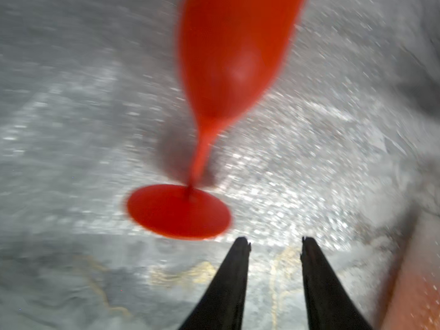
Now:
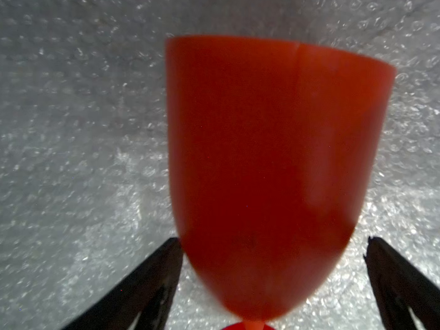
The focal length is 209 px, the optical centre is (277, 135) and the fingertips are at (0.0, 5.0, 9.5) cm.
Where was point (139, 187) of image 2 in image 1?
[119, 53]
